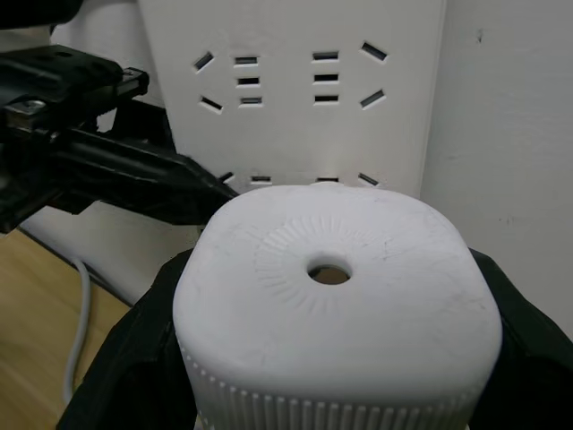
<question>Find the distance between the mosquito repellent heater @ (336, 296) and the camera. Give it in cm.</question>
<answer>6.3</answer>
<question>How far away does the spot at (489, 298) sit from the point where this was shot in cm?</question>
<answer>6.3</answer>
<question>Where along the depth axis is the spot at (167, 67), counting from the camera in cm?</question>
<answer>11.7</answer>
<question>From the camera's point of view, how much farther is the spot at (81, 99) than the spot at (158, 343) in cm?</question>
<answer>6.6</answer>
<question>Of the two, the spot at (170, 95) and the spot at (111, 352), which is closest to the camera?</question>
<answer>spot at (111, 352)</answer>
